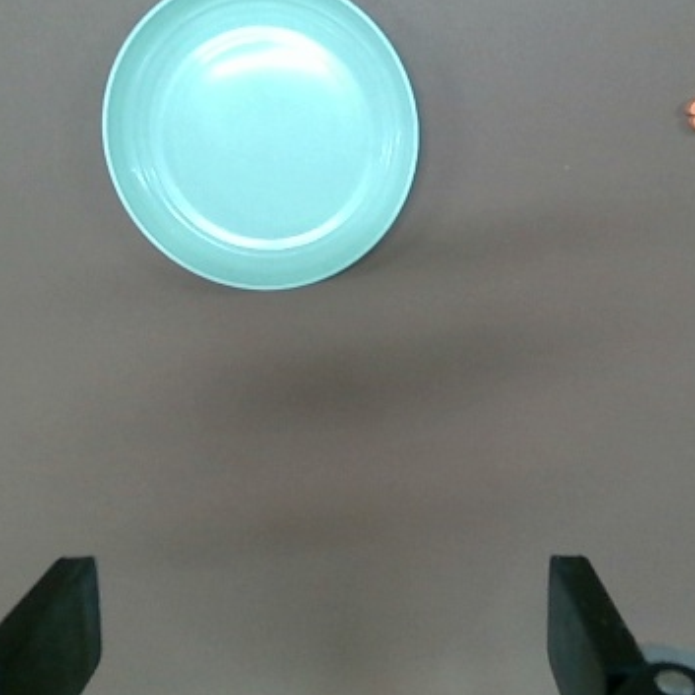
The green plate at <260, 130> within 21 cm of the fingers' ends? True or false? false
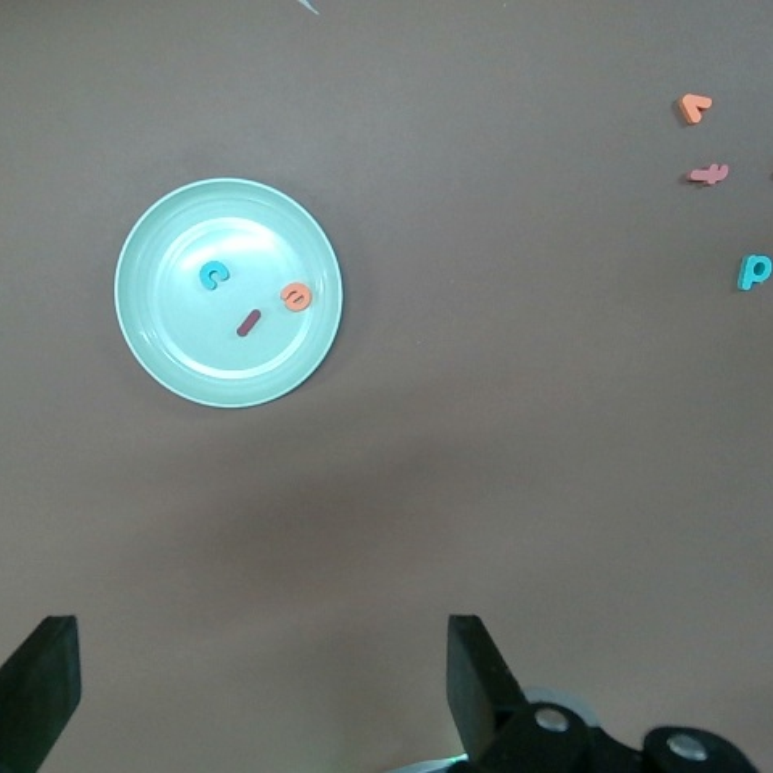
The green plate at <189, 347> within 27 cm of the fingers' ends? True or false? false
